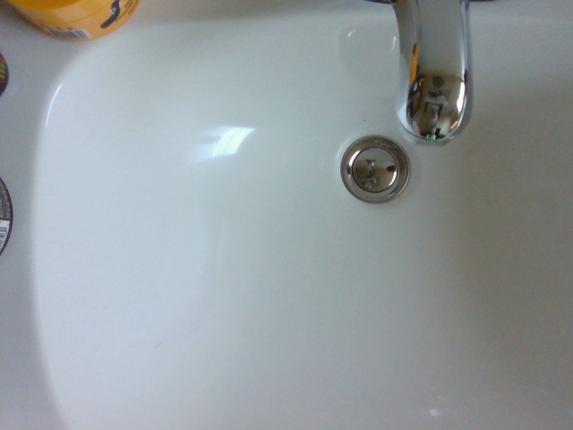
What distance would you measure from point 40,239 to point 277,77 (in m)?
0.155

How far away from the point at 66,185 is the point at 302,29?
0.502ft

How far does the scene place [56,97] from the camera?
30.0 cm

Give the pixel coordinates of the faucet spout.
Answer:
(431, 72)

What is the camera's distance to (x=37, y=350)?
0.941 feet

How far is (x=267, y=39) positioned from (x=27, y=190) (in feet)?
0.500

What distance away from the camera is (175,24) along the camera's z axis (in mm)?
297

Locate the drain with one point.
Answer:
(375, 168)

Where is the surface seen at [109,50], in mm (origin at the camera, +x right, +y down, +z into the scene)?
(-97, -87, 299)

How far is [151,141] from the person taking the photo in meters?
0.296

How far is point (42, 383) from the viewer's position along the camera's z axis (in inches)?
11.28

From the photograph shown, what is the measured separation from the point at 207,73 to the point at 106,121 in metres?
0.061

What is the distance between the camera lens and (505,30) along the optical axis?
29.7 centimetres

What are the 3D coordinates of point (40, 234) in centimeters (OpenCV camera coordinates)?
(-13.3, 1.3, 29.4)

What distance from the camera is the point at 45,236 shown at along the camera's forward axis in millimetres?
294

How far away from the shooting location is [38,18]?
0.276 meters
